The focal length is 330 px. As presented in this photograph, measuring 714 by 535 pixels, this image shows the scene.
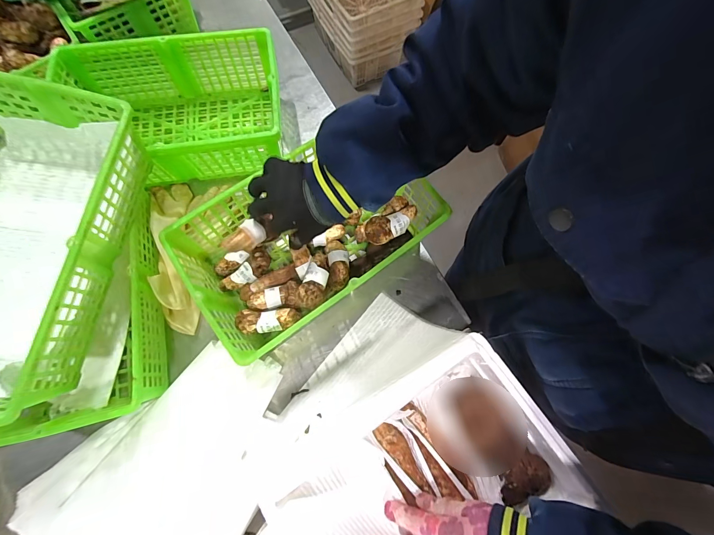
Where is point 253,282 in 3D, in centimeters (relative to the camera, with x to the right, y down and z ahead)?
(-15.6, 2.2, 49.2)

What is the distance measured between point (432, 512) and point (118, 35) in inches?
34.10

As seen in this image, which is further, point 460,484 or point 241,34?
point 241,34

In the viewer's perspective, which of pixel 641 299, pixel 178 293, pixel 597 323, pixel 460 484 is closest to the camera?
pixel 641 299

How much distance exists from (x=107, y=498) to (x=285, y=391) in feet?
0.763

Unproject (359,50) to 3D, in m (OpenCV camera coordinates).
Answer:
(0.010, -0.887, 1.334)

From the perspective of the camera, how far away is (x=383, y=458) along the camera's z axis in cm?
38.3

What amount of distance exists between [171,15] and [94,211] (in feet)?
1.604

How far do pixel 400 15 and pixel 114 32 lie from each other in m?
1.094

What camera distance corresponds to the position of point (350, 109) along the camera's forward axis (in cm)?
34.4

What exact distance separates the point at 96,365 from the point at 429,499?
0.463 metres

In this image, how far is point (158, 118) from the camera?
1.922 feet

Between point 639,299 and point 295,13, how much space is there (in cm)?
183.5

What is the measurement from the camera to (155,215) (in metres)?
0.503

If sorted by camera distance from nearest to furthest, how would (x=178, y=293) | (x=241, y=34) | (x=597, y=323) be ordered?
(x=597, y=323), (x=178, y=293), (x=241, y=34)

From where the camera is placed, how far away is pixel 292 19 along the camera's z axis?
5.010 ft

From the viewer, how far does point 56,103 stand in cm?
37.4

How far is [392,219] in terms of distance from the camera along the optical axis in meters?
0.475

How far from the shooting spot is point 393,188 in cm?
35.7

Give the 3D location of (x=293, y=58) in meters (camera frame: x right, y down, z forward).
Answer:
(-0.127, -0.421, 0.657)

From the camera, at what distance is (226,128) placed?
1.927 ft

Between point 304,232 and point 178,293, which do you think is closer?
point 304,232
